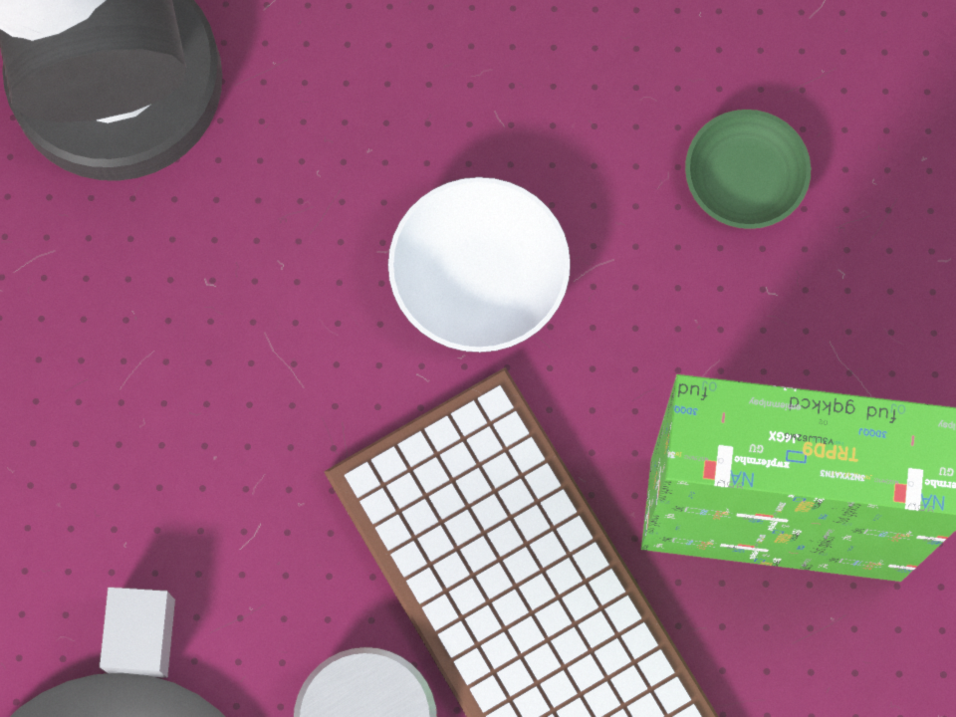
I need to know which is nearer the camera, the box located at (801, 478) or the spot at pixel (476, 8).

the box located at (801, 478)

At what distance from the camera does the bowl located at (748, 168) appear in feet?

about 5.0 ft

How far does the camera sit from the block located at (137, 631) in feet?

about 4.7 ft

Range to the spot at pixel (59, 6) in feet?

about 4.4 ft

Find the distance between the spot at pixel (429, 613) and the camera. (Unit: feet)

about 4.8 ft

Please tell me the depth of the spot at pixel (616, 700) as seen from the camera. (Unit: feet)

about 4.7 ft

